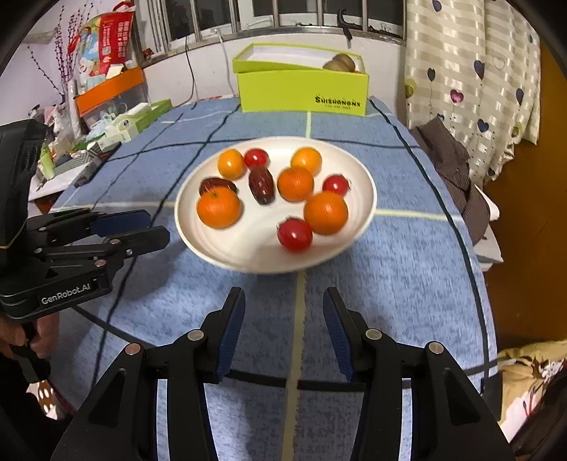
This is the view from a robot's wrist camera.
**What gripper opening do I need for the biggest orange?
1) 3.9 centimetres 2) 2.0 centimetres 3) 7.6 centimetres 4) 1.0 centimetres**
1)

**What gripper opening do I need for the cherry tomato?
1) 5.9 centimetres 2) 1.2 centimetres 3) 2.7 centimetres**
3)

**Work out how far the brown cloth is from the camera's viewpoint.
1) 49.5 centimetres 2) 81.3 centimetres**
1)

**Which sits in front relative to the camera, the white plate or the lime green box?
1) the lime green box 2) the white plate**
2)

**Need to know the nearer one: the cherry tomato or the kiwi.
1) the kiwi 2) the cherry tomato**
2)

